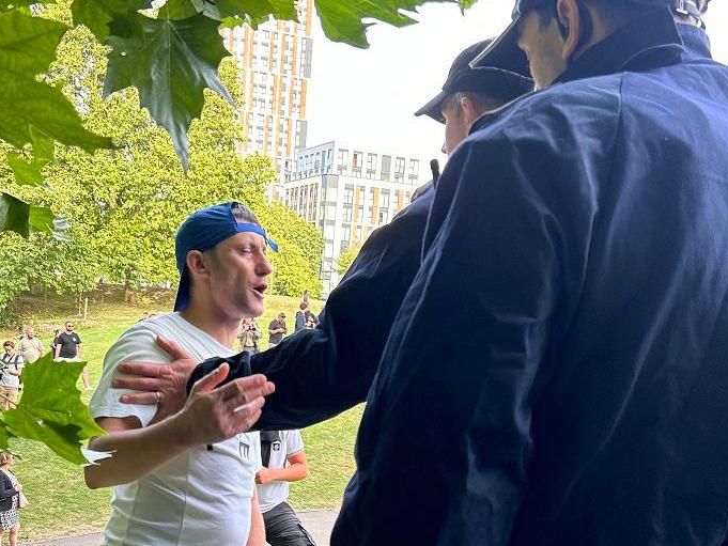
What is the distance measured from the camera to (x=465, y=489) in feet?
1.61

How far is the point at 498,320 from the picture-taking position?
506 mm

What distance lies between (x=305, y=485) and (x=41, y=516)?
236cm

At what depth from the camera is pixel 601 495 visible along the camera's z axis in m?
0.54

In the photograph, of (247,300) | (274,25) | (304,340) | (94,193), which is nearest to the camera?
(274,25)

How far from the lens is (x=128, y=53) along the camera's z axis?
51cm

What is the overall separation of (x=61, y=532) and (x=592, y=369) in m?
6.50

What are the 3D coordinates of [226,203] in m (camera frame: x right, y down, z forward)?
(-0.28, -0.14, 1.65)

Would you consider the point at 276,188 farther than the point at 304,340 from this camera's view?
Yes

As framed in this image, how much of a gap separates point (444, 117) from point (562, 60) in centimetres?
52

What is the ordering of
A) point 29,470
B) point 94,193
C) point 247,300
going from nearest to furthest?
point 247,300
point 29,470
point 94,193

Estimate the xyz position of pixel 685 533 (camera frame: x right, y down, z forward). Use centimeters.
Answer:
(21, 17, 55)

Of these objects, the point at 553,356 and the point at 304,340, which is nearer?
the point at 553,356

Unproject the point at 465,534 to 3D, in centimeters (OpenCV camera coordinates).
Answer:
(6, 16, 49)

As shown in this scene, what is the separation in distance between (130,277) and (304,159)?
188 inches

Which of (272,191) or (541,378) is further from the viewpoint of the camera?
(272,191)

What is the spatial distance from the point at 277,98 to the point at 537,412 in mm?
16457

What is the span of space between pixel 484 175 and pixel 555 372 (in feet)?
0.47

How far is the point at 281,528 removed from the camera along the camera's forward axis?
307cm

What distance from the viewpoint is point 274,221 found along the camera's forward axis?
13.6m

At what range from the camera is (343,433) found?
9350 millimetres

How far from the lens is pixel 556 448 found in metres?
0.56

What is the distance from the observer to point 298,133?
58.0ft
